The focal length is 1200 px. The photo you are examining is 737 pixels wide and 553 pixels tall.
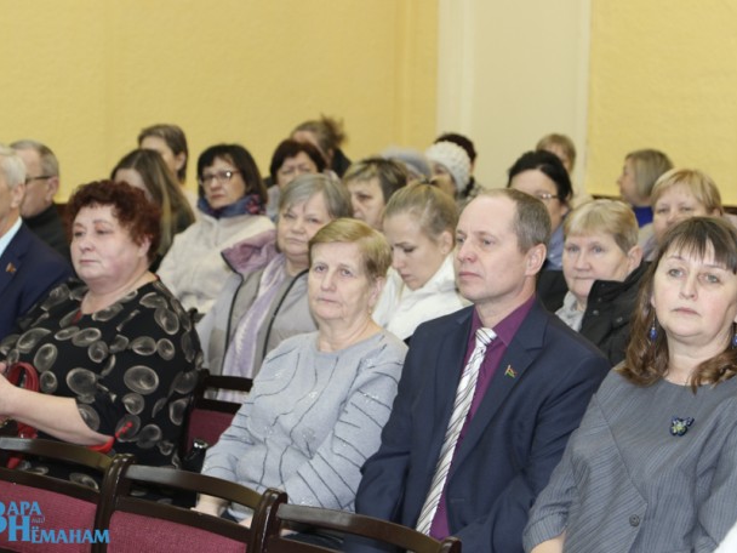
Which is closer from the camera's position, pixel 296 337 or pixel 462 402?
pixel 462 402

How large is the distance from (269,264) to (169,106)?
3.49 metres

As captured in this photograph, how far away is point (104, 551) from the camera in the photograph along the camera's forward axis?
2.81 metres

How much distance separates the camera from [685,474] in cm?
251

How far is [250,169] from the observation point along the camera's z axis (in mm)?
5866

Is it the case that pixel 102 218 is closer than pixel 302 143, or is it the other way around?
pixel 102 218

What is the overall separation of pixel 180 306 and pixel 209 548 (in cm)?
136

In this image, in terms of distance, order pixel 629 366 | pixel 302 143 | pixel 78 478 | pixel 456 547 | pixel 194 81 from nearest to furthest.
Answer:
pixel 456 547
pixel 629 366
pixel 78 478
pixel 302 143
pixel 194 81

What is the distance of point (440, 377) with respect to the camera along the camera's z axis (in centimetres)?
315

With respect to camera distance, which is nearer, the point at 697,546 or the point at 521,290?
the point at 697,546

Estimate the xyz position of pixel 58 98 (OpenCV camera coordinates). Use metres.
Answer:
(-1.88, -1.08, 7.29)

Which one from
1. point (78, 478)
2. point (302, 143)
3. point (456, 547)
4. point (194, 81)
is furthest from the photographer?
point (194, 81)

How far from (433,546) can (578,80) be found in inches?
239

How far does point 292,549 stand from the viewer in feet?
8.16

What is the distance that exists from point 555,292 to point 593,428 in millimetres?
1903

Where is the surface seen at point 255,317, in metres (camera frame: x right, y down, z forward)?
(-0.42, 0.15, 4.48)

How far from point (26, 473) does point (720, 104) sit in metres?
5.22

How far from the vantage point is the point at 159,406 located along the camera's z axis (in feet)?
12.0

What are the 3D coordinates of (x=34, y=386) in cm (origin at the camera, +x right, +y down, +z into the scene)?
(-103, 34, 370)

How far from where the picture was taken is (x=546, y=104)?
8.29 metres

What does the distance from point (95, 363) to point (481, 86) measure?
5.56m

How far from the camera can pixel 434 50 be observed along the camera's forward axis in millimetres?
8966

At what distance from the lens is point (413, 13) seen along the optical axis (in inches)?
358
